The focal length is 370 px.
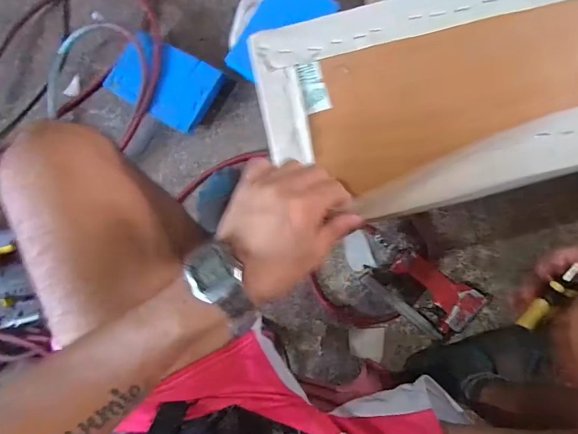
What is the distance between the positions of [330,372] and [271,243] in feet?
1.794

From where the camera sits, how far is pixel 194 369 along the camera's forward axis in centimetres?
37.4

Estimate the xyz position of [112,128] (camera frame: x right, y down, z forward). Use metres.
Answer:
(-0.392, -0.196, 0.818)

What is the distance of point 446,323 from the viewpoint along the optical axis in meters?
0.654

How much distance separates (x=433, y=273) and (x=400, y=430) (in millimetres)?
359

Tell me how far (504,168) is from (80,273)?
383 millimetres

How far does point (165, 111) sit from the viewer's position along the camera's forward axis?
0.738 meters

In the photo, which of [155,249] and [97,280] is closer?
[97,280]

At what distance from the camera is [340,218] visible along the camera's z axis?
29.2 centimetres

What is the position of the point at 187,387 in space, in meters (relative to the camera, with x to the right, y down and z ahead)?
(-0.099, 0.166, 0.358)

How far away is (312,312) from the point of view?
71.5cm

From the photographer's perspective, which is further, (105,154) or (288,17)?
(288,17)

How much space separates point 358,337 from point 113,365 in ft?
1.751

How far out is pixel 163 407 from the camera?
350 mm

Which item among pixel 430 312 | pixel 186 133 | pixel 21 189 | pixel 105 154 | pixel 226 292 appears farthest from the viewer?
pixel 186 133

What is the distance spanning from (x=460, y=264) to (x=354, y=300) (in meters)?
0.213

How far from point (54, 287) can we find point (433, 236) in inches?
24.36

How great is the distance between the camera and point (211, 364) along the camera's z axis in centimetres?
38.8

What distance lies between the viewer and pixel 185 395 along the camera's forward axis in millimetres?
353

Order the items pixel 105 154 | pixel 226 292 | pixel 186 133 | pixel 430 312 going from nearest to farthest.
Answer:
pixel 226 292 < pixel 105 154 < pixel 430 312 < pixel 186 133

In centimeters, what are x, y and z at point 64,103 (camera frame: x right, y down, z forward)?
(-49.5, -25.0, 81.2)

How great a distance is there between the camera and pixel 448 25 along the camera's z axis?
335 mm

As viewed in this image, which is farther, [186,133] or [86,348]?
[186,133]
